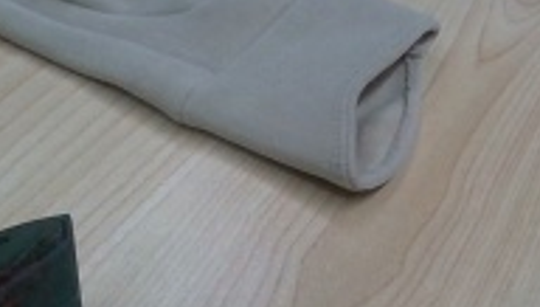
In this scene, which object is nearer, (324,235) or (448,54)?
(324,235)

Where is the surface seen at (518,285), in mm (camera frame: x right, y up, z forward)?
(62, -33, 145)

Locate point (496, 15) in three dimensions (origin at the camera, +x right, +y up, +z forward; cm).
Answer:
(8.7, 5.2, 23.4)

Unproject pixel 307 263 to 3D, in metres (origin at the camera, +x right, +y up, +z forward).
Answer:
(0.010, -0.027, 0.150)

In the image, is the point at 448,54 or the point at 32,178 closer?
the point at 32,178

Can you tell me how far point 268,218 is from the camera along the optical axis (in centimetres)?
16.0

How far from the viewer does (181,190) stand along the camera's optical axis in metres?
0.167

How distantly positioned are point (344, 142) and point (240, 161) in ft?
0.099

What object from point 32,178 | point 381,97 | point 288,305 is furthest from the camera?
point 381,97

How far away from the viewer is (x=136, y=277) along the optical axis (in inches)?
5.76

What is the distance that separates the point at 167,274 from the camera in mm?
147

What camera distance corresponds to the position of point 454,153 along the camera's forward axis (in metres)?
0.179

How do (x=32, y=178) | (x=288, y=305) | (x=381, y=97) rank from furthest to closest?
(x=381, y=97) → (x=32, y=178) → (x=288, y=305)

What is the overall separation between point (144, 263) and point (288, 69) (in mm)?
78

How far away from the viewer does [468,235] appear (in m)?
0.156

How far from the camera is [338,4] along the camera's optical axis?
0.218 m

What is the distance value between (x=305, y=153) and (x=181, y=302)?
53 millimetres

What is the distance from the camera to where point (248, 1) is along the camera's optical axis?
0.731ft

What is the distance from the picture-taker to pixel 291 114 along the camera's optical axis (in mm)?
179

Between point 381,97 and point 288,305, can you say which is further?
point 381,97

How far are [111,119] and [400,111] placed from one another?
3.48 inches

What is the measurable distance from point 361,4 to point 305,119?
0.063 m

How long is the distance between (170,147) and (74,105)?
0.116 ft
